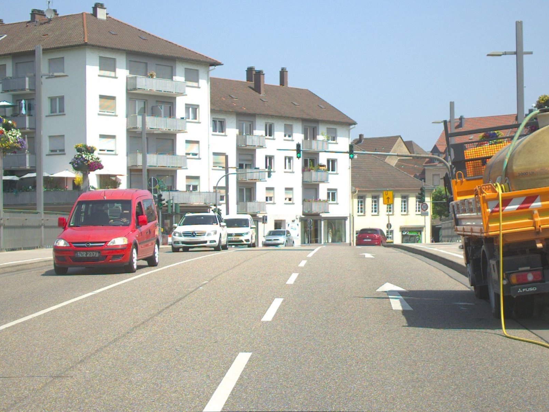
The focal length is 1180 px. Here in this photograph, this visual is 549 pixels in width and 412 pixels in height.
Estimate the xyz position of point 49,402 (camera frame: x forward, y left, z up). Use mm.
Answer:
(8383, 1603, -1394)

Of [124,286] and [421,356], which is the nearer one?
[421,356]

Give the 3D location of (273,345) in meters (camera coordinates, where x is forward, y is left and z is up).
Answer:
(11.60, 0.01, -1.37)

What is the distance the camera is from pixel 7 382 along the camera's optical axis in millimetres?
9301

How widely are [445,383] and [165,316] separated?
18.9 feet

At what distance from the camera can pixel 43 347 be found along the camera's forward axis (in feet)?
38.0

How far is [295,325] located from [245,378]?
151 inches

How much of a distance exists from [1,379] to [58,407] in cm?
148

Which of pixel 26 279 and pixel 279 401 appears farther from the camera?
pixel 26 279

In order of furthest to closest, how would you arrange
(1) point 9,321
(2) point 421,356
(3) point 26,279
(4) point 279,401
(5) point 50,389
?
(3) point 26,279 → (1) point 9,321 → (2) point 421,356 → (5) point 50,389 → (4) point 279,401

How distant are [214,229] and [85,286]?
22908 mm

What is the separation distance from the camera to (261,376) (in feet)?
31.4

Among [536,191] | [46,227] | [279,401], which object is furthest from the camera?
[46,227]

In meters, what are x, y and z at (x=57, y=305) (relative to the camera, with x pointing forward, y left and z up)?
(16.21, 2.99, -1.36)

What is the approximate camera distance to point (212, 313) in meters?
14.8

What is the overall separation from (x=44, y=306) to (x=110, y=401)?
7.86 metres

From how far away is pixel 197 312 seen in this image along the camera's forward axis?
14.9m

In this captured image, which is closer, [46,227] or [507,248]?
[507,248]

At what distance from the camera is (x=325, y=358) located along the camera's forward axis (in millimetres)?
10744

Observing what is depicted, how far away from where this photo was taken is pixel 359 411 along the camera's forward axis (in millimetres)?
8077

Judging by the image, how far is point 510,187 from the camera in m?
13.4

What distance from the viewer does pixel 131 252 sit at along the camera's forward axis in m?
23.8

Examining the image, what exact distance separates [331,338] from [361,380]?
2.75 meters
